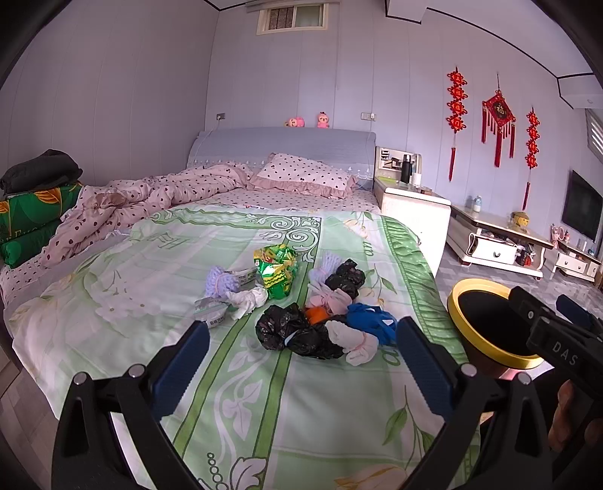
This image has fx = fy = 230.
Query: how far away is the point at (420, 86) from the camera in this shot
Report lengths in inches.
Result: 68.3 in.
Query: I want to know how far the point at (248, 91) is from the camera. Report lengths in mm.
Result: 2158 mm.
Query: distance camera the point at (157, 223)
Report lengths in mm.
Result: 769 mm.
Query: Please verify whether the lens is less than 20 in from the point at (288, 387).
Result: Yep.
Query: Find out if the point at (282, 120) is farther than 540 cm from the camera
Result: Nope.
